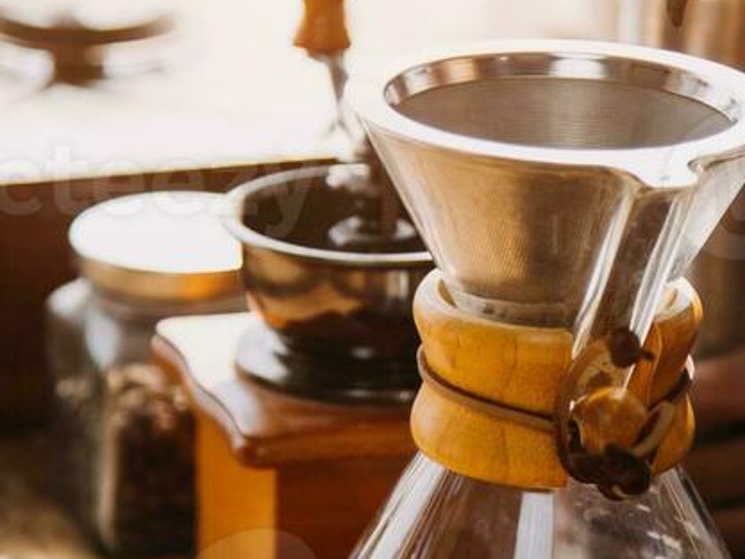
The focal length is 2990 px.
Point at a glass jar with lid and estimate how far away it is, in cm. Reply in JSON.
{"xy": [122, 367], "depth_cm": 87.9}
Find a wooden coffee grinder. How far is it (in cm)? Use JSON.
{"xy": [295, 390], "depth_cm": 80.8}
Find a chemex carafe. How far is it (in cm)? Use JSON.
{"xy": [552, 427], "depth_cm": 67.9}
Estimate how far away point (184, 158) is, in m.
1.008
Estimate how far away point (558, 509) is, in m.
0.707
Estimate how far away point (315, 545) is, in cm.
80.1
